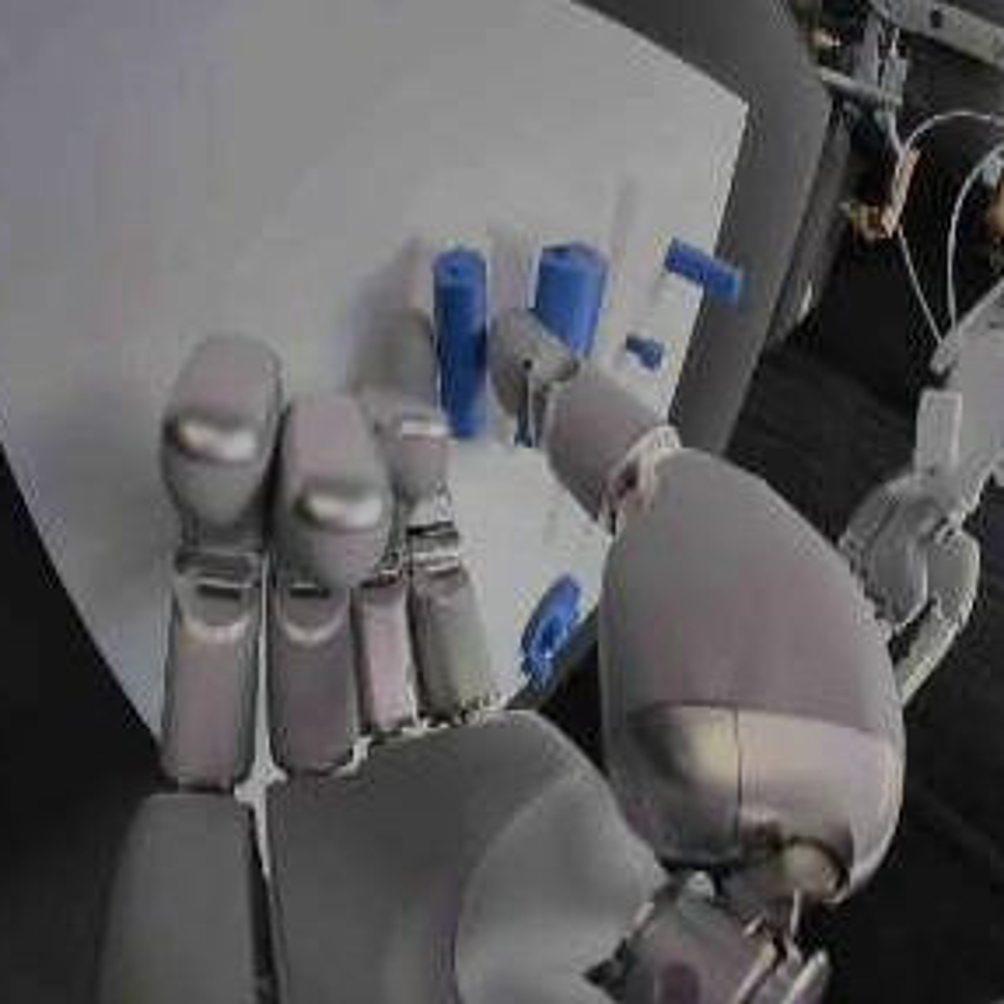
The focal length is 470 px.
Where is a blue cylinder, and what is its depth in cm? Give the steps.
Position in the image: (568, 274)
Edge pixels: (538, 292), (600, 302)
Size in the image = √((600 − 538)² + (302 − 292)²) = 63 px
True size ≈ 2.2 cm
Depth = focal length × true size ÷ size in the image = 470 × 2.2 ÷ 63 = 16.4 cm
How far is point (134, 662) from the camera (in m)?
0.112
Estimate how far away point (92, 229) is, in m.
0.072
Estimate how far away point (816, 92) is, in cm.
43.6
